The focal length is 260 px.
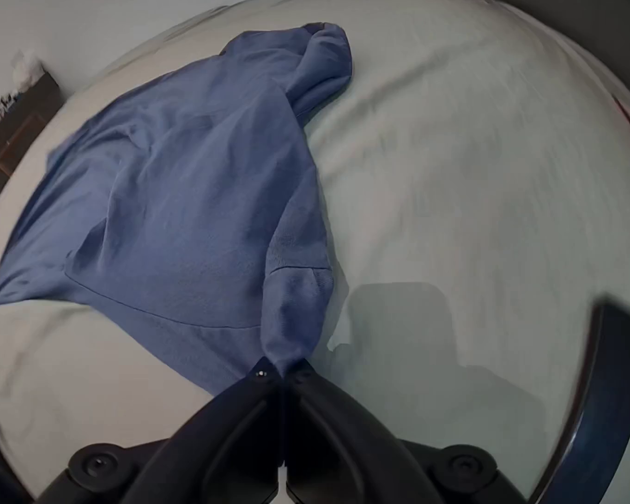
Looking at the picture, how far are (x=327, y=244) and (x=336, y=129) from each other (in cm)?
10.4

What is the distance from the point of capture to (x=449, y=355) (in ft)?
0.37

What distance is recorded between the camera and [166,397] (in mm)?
120

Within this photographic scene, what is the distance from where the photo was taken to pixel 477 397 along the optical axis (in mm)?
100

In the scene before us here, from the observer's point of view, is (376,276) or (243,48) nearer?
(376,276)

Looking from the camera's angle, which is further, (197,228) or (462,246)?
(197,228)

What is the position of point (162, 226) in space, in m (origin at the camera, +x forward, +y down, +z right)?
(0.166, -0.018, -0.109)

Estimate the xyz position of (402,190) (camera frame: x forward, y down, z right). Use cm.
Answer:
(15.9, -3.9, 5.6)

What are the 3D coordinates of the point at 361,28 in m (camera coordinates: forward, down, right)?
(0.315, -0.351, 0.087)

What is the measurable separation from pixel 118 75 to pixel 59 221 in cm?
72.6

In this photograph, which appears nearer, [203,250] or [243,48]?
[203,250]

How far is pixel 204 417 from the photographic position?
63 millimetres

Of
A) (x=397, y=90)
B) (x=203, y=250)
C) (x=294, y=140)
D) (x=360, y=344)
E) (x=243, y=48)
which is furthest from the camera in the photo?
(x=243, y=48)

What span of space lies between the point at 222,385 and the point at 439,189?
0.560ft

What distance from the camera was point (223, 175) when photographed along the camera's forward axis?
0.17 meters

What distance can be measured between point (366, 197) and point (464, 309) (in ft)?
0.28

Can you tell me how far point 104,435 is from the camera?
10.9cm

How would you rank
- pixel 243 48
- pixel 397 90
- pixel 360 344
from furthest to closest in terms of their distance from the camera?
pixel 243 48
pixel 397 90
pixel 360 344

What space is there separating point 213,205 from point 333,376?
0.12 m

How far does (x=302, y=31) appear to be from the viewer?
260mm

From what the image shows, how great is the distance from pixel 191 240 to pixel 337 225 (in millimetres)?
92

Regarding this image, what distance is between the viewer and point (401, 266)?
137 millimetres

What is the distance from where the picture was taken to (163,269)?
151 millimetres
